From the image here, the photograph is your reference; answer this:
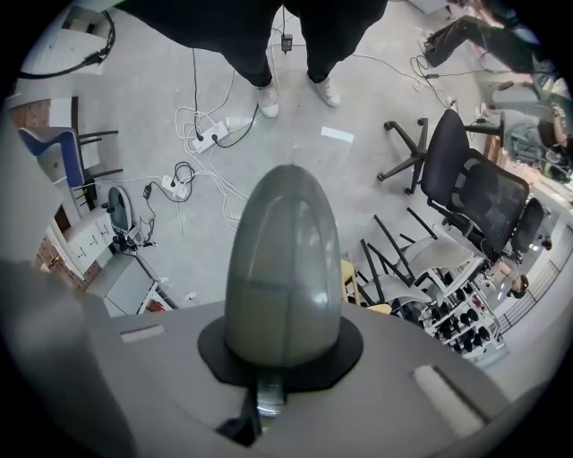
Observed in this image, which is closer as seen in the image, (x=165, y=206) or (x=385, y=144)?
(x=385, y=144)

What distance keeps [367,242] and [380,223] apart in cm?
31.5

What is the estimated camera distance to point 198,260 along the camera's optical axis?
1.241 metres

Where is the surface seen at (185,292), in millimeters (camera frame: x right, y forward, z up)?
(-1460, 1571, -977)

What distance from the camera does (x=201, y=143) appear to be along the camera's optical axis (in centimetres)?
67.9

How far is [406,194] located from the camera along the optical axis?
990 mm

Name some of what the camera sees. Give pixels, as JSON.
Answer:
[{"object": "metal shaft", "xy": [260, 394]}]

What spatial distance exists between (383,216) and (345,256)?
1.805 ft

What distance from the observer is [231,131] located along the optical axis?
697 millimetres

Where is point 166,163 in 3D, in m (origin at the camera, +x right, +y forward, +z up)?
(-0.858, 0.731, 0.441)

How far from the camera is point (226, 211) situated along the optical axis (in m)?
0.981

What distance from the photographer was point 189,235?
107.3 cm

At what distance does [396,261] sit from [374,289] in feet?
3.323

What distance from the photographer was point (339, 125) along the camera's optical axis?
717 mm

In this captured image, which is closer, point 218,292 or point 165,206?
point 165,206

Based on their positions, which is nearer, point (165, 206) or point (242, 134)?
point (242, 134)

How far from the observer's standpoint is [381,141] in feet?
2.496

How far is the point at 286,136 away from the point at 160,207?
3.756 feet
